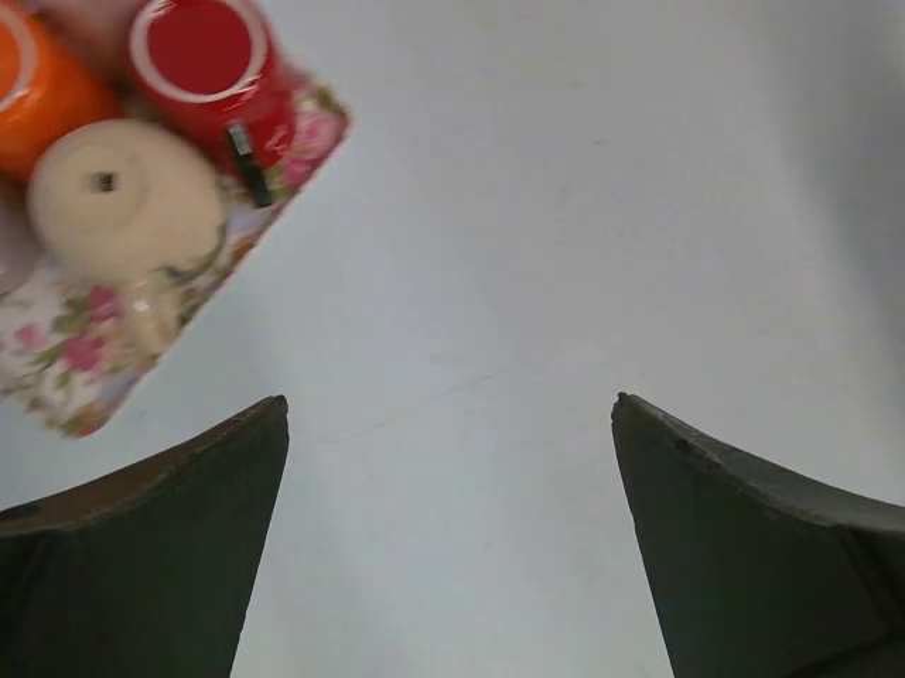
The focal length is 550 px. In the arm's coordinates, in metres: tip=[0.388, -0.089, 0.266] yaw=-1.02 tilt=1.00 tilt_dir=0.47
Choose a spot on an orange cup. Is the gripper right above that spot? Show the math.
Orange cup: at (43, 85)
Spot straight below the gripper: (414, 407)
Gap right in the image ≈ -0.209 m
Gap up in the image ≈ 0.179 m
Image right, in the arm's axes = (cos(yaw), sin(yaw)) = (cos(-1.02), sin(-1.02)) = (0.523, -0.852)
Image up, in the arm's axes = (-sin(yaw), cos(yaw)) = (0.852, 0.523)
Move = gap right · image right + gap up · image up = -0.209 · (0.523, -0.852) + 0.179 · (0.852, 0.523) = (0.043, 0.272) m
Target = tip + move = (0.388, -0.089) + (0.043, 0.272) = (0.431, 0.183) m
Distance to move = √(0.043² + 0.272²) = 0.275 m
Lined up (within 0.02 m)? 0.275 ≥ 0.02, so no
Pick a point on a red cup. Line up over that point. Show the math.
Red cup: at (205, 57)
Spot straight below the gripper: (414, 407)
Gap right in the image ≈ -0.122 m
Gap up in the image ≈ 0.196 m
Image right, in the arm's axes = (cos(yaw), sin(yaw)) = (cos(-1.02), sin(-1.02)) = (0.523, -0.852)
Image up, in the arm's axes = (-sin(yaw), cos(yaw)) = (0.852, 0.523)
Move = gap right · image right + gap up · image up = -0.122 · (0.523, -0.852) + 0.196 · (0.852, 0.523) = (0.103, 0.206) m
Target = tip + move = (0.388, -0.089) + (0.103, 0.206) = (0.491, 0.117) m
Distance to move = √(0.103² + 0.206²) = 0.230 m
Lined up already (within 0.02 m)? 0.230 ≥ 0.02, so no
